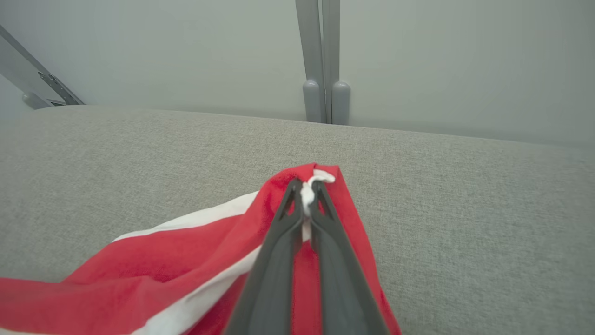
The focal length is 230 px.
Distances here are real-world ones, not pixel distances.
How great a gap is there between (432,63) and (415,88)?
0.179ft

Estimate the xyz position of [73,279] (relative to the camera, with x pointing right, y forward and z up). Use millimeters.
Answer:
(-160, 158, -82)

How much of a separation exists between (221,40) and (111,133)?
31.6 cm

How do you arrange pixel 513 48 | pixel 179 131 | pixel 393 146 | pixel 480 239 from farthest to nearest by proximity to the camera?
pixel 513 48 → pixel 179 131 → pixel 393 146 → pixel 480 239

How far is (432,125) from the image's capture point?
507 millimetres

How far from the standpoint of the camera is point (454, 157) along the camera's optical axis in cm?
21.3

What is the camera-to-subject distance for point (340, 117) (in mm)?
559

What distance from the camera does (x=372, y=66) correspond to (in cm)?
44.6

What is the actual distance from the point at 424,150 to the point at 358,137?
6.4 centimetres

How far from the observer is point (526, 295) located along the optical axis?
0.138 meters

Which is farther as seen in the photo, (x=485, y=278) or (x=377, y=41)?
(x=377, y=41)

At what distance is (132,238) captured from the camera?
17.5cm

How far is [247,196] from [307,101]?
0.398 metres

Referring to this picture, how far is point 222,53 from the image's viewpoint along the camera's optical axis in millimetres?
521

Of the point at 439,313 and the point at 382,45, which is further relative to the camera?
the point at 382,45

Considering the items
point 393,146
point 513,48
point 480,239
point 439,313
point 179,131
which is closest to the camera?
point 439,313

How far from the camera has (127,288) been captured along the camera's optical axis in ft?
0.461

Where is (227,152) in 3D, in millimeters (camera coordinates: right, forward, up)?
(-73, 245, 14)

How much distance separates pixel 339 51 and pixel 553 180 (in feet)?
1.220

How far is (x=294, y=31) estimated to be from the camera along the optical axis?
0.436 metres

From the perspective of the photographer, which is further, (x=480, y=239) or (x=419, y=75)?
(x=419, y=75)

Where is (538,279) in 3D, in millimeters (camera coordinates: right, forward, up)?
(159, 142, -75)
